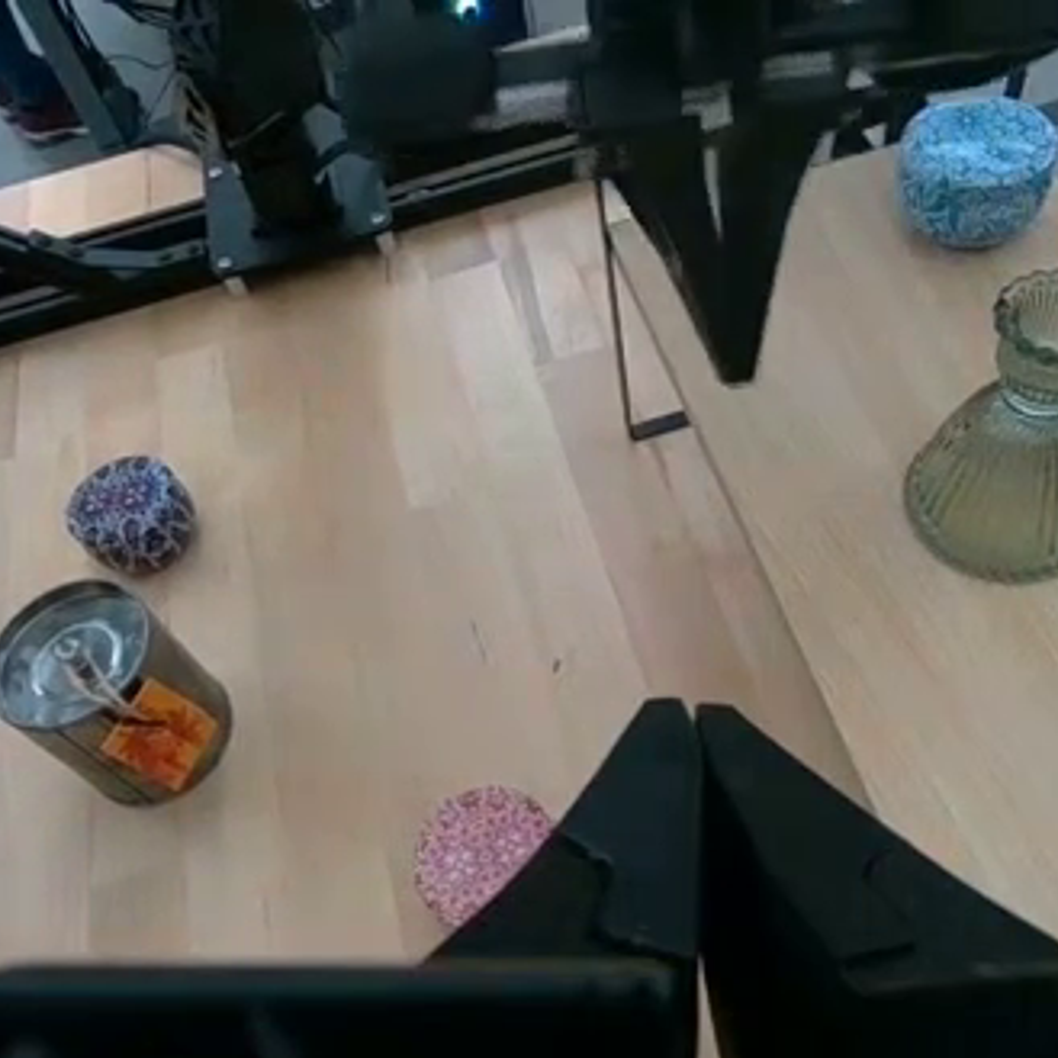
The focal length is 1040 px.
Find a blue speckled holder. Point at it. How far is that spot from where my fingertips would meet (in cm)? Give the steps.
Where the fingertips would meet: at (695, 752), depth ~ 10.9 cm
Blue speckled holder: at (979, 146), depth ~ 41.8 cm
Forward = object depth - fingertip depth = 41.8 - 10.9 = 30.9 cm
Right of the fingertips ~ 14.5 cm
Down from the fingertips ~ -19.2 cm
Total distance = sqrt(forward**2 + right**2 + down**2) = sqrt(30.9**2 + 14.5**2 + (-19.2)**2) = 39.2 cm
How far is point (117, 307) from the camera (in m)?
0.715
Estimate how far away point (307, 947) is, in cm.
46.1
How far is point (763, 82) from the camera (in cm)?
26.2
